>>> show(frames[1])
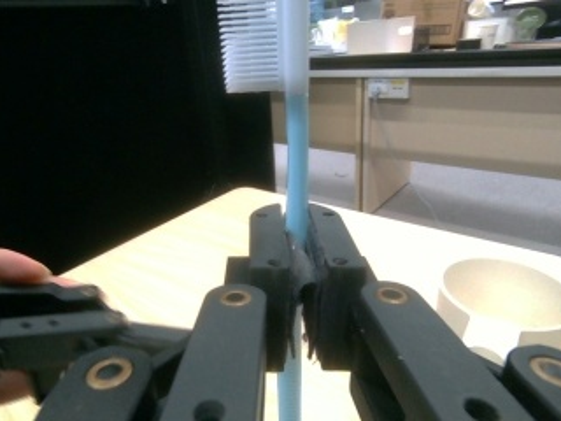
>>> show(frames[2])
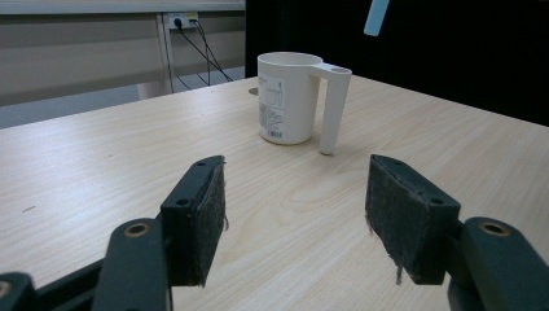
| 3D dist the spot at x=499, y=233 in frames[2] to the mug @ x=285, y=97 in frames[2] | 26 cm |
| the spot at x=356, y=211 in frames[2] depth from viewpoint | 25 cm |
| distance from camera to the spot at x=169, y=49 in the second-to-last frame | 139 cm |
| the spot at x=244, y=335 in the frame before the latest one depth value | 6 cm |
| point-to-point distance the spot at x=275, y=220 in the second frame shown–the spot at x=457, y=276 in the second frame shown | 18 cm |
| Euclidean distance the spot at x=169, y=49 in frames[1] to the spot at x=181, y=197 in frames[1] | 57 cm |
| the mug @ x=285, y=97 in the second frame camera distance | 31 cm |
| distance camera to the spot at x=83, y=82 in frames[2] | 130 cm |
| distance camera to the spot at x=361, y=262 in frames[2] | 20 cm |
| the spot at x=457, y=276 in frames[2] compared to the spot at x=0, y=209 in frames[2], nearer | The spot at x=457, y=276 in frames[2] |
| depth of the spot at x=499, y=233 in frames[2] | 6 cm |
